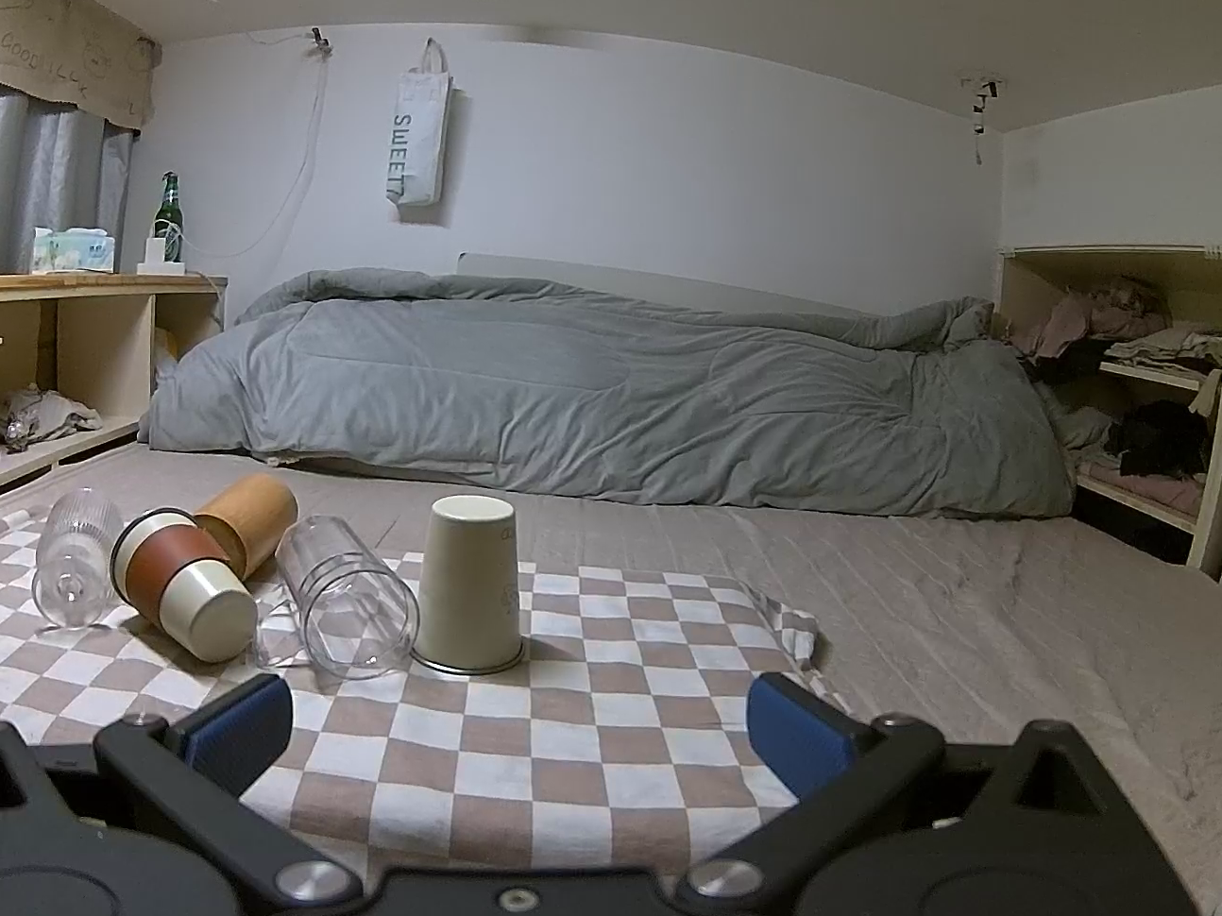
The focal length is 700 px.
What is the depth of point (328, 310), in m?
1.32
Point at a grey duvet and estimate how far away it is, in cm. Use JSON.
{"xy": [501, 383], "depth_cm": 122.7}
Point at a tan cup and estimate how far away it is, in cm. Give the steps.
Location: (470, 575)
Edge pixels: (420, 585), (517, 585)
Size in pixels = 517 - 420 = 97 px
Physical size: about 6.4 cm
Distance from the camera = focal length * physical size / size in pixels = 700 * 6.4 / 97 = 46.2 cm
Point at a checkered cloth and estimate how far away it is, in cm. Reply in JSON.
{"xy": [606, 750], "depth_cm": 38.3}
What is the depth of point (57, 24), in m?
0.94
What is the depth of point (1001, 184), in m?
1.41
